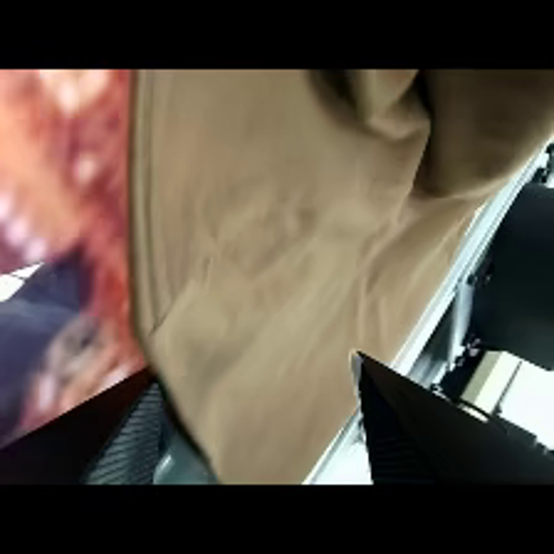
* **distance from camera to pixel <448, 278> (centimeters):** 38.9
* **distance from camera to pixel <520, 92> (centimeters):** 21.0
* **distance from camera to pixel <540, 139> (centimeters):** 22.5
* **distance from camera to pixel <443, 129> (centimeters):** 23.7
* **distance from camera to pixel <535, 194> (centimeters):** 41.5
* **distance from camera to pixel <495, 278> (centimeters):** 42.2
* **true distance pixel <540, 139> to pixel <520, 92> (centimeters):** 2.5
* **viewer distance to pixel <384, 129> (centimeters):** 21.3
